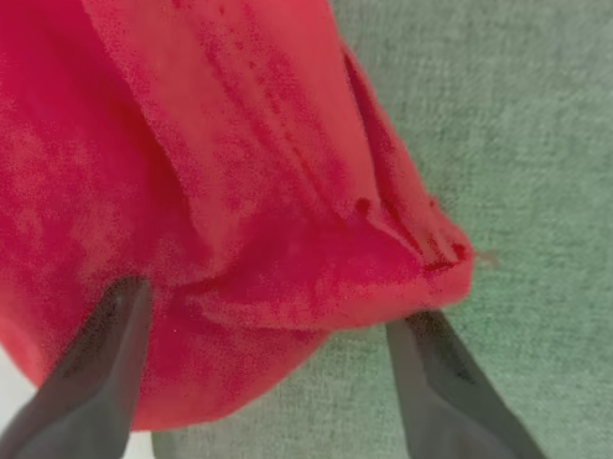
nearest to cam (the hem near (334, 238)|point (342, 412)):
The hem near (334, 238).
point (247, 72) observed depth:
0.10 metres.
point (14, 17) or point (573, 259) farther away:
Point (573, 259).
point-to-point distance the hem near (334, 238)–point (573, 259):
0.05 metres.
depth difference (point (232, 443) farther than point (560, 126)):
0.04 metres.
point (451, 183) distance from lens:
0.11 metres.
